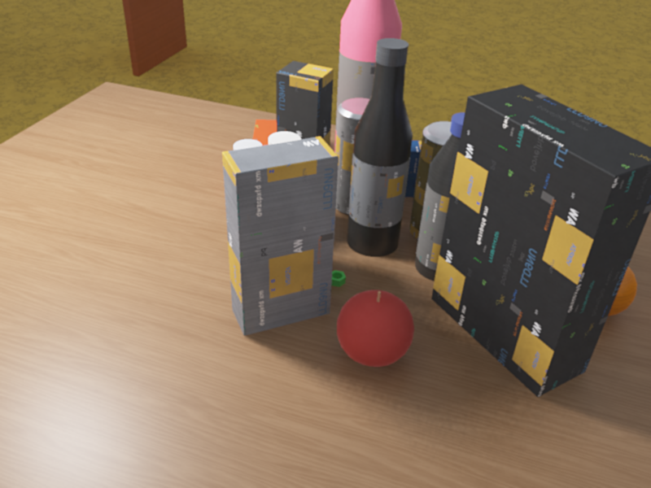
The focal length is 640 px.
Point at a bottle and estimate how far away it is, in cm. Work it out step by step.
Pixel: (381, 157)
Endpoints: (374, 256), (390, 38)
Span in pixels = √((390 − 374)² + (256 − 38)²) = 219 px
Physical span ≈ 23.4 cm
Distance from the camera = focal length × physical span / span in pixels = 640 × 23.4 / 219 = 68.4 cm
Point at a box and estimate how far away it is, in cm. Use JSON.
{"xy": [539, 231], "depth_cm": 50.0}
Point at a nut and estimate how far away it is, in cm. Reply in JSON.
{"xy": [339, 280], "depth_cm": 66.5}
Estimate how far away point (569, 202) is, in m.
0.47
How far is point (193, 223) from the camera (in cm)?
75.3
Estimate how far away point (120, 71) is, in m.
2.92
